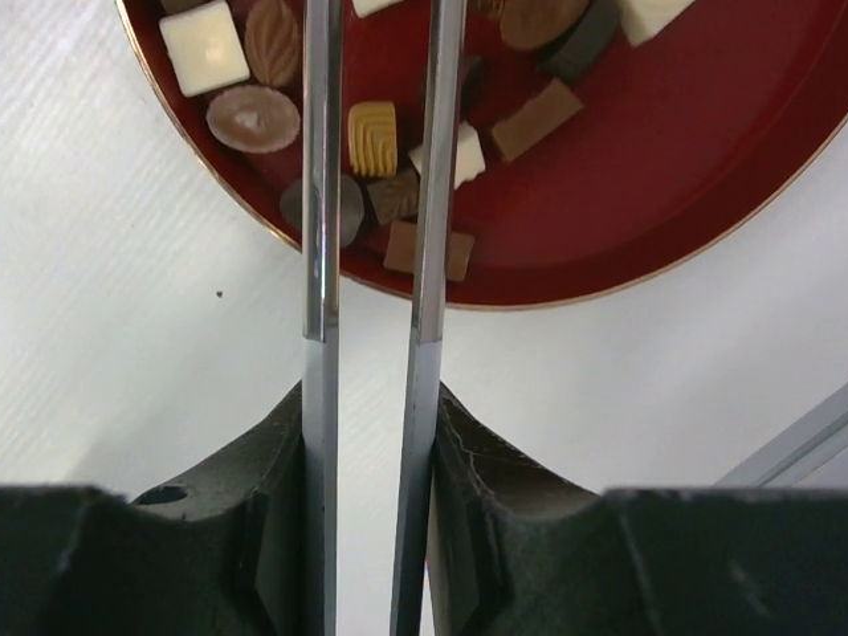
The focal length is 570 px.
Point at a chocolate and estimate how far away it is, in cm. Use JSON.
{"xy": [251, 113], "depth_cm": 22.4}
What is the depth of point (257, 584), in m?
0.065
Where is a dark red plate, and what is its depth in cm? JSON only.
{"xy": [718, 105], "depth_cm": 24.6}
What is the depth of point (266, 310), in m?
0.275
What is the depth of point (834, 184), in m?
0.263
